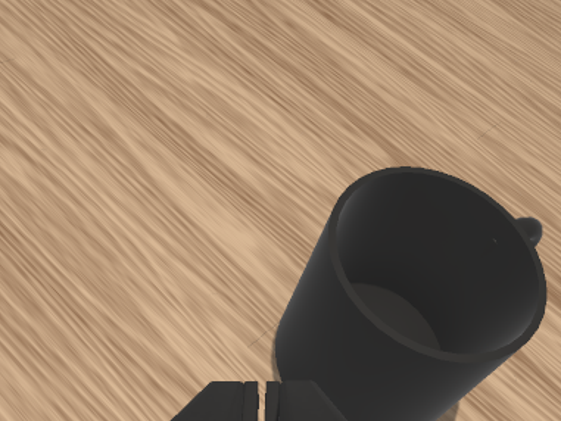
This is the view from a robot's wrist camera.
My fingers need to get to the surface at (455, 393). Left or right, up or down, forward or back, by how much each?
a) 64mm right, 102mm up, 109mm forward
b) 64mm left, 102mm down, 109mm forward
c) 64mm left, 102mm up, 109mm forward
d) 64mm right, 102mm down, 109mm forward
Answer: d
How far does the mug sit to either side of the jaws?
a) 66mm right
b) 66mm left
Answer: a
